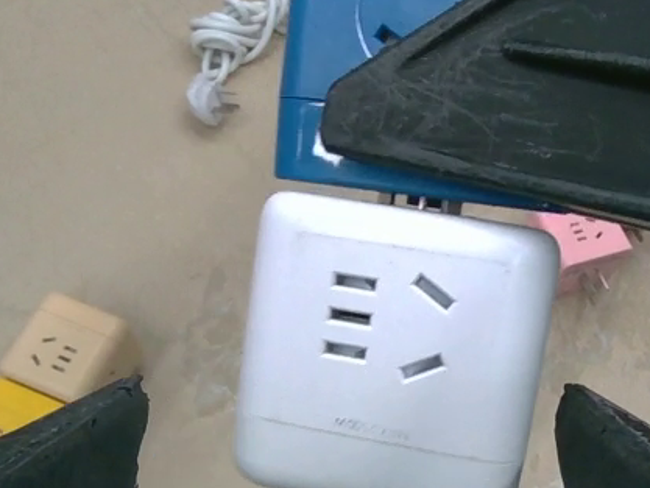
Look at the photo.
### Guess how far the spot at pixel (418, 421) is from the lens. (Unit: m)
~0.120 m.

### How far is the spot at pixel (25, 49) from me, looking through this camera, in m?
~0.626 m.

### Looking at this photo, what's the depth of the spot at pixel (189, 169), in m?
~0.563 m.

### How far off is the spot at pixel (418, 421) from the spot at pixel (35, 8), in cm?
~65.2 cm.

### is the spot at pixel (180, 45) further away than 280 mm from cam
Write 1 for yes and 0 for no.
1

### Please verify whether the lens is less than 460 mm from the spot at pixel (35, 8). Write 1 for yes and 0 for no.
0

